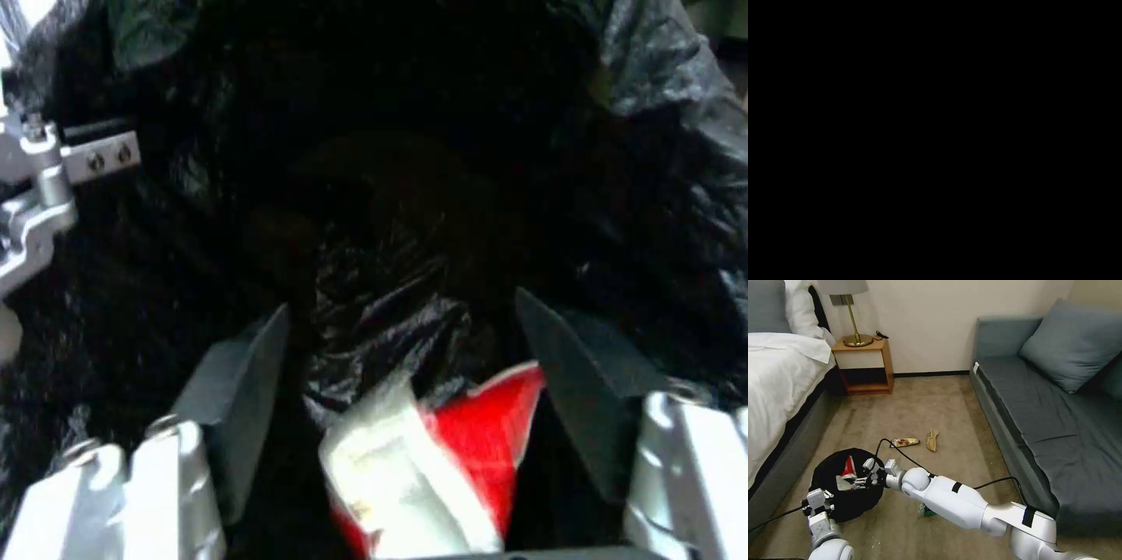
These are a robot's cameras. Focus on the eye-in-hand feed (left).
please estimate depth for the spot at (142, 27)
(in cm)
15.2 centimetres
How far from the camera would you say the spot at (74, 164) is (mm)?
148 millimetres
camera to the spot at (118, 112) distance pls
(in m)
0.165 metres
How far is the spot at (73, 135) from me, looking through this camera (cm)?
15.5 centimetres
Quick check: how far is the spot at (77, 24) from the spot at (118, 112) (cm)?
3.1 centimetres
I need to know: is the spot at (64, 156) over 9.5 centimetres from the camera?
Yes
